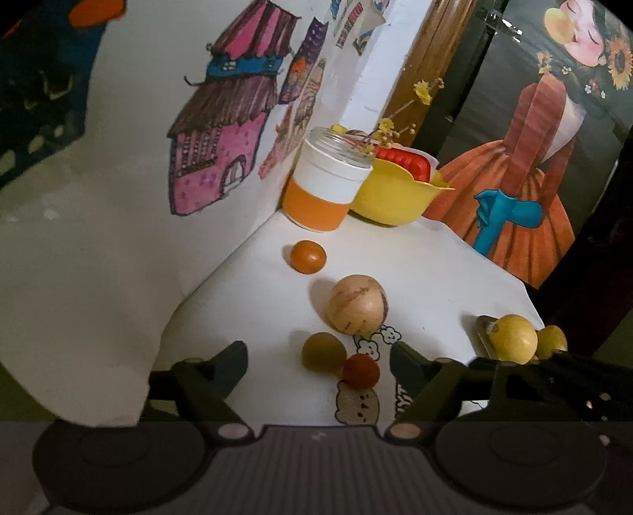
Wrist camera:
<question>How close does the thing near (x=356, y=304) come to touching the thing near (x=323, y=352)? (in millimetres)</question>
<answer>26 millimetres.</answer>
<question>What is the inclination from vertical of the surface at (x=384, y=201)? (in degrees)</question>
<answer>20°.</answer>
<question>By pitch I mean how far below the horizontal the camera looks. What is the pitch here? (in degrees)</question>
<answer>31°.</answer>
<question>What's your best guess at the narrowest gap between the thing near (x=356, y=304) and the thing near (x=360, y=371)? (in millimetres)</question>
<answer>27 millimetres.</answer>
